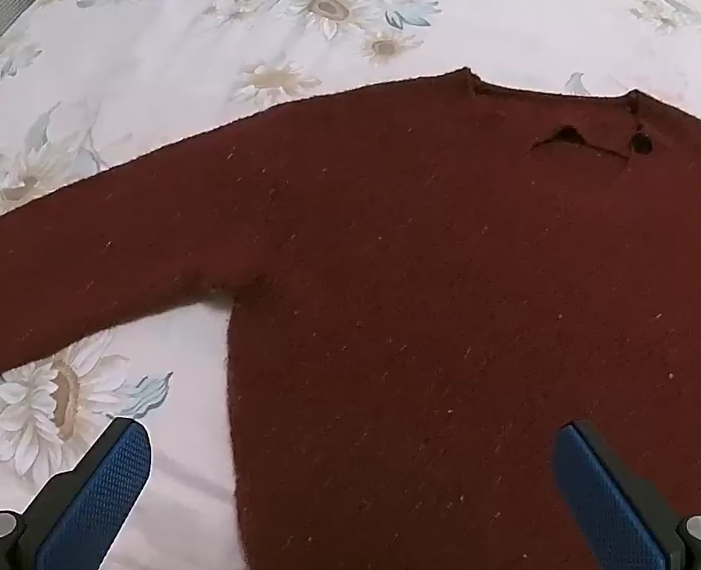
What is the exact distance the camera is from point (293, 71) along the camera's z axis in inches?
17.17

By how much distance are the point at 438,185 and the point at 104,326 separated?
10.42 inches

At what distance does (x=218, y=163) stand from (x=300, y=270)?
0.127 meters

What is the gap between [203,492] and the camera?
0.258 metres

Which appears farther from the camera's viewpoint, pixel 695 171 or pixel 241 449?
pixel 695 171

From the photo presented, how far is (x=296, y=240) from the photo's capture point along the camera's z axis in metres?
0.328

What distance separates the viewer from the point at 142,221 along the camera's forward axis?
34.7 cm

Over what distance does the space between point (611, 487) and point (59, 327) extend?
355 millimetres

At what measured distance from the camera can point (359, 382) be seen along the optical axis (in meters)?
0.278

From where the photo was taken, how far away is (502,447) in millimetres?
253

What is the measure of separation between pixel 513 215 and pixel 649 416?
0.169m

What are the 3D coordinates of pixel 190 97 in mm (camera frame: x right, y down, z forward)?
(-159, -187, 432)

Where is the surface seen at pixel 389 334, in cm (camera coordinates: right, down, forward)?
(2.4, 3.0, 29.1)

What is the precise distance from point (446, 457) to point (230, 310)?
0.170 m

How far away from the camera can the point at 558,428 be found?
25.5 cm

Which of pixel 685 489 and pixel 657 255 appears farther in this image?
pixel 657 255

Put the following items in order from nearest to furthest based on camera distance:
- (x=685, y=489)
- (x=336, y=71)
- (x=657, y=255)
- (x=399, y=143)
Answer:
(x=685, y=489), (x=657, y=255), (x=399, y=143), (x=336, y=71)

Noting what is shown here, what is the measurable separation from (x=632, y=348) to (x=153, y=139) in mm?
430

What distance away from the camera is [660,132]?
0.361 m

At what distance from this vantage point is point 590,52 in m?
0.437

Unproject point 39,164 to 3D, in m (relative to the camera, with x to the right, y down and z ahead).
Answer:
(-0.322, -0.124, 0.408)

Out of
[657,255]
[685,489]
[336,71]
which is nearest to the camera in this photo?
[685,489]

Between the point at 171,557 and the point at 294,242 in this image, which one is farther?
the point at 294,242
